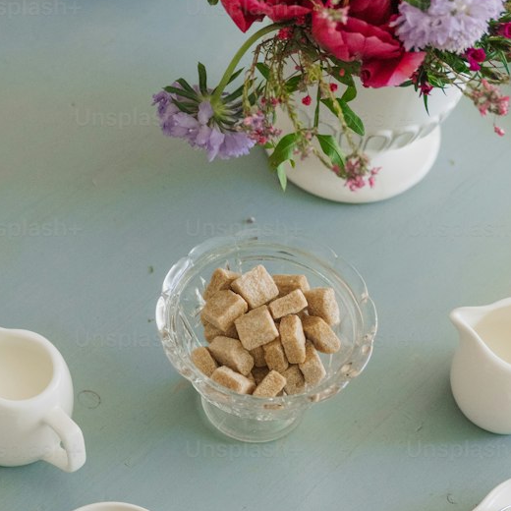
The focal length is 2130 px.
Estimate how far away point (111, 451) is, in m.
1.17
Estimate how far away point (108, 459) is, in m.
1.17
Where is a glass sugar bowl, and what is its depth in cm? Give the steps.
Pixel: (276, 262)
Edges: (156, 310), (370, 348)
Apparent span = sqrt((370 - 156)**2 + (348 - 310)**2) = 217 px
Physical span ~ 12.2 cm
Distance from the camera = focal length * physical span / apparent span = 2130 * 12.2 / 217 = 119.8 cm
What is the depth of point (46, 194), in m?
1.27
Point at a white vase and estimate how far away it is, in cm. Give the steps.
Pixel: (384, 144)
Edges: (309, 193), (459, 89)
Apparent span = sqrt((459 - 309)**2 + (193 - 89)**2) = 183 px
Physical span ~ 10.5 cm
Distance from the camera = focal length * physical span / apparent span = 2130 * 10.5 / 183 = 122.2 cm
